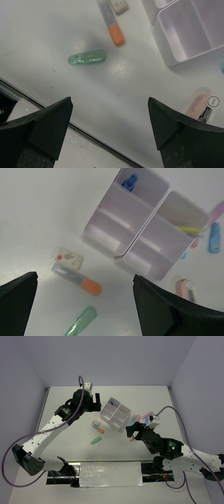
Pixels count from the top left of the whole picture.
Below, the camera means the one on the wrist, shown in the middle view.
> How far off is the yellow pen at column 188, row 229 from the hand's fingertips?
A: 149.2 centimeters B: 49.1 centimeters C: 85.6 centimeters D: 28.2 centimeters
D
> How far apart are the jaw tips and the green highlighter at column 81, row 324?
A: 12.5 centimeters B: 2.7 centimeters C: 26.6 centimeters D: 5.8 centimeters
C
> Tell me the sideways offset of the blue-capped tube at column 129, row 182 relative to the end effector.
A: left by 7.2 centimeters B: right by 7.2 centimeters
B
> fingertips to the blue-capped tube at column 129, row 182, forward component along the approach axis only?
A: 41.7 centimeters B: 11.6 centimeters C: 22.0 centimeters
C
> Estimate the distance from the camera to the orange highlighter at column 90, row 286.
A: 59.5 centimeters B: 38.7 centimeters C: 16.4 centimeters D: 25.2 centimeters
B
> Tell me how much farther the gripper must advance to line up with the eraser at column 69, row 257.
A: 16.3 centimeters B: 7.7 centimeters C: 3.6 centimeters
A
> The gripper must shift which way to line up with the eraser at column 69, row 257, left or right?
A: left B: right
A
